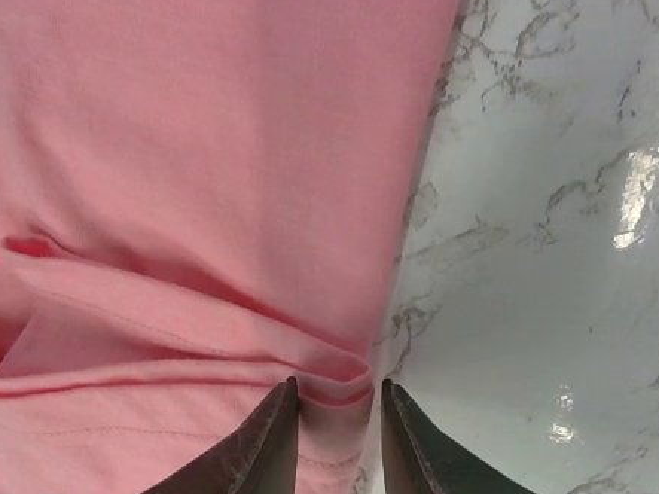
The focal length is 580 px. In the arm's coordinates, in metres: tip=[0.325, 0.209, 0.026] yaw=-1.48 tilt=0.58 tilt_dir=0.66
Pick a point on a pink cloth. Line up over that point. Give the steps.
Pink cloth: pixel (142, 164)
Where the gripper would land: (340, 396)
Error right in the image ≈ -0.050 m
Error up in the image ≈ 0.057 m
Image right, in the arm's axes = (cos(yaw), sin(yaw)) = (cos(-1.48), sin(-1.48)) = (0.091, -0.996)
Image up, in the arm's axes = (-sin(yaw), cos(yaw)) = (0.996, 0.091)
Move = error right · image right + error up · image up = -0.050 · (0.091, -0.996) + 0.057 · (0.996, 0.091) = (0.052, 0.055) m
Goal = tip + move = (0.325, 0.209) + (0.052, 0.055) = (0.377, 0.264) m
Length of the move = √(0.052² + 0.055²) = 0.076 m
Lined up to begin with (within 0.02 m)? 0.076 ≥ 0.02, so no
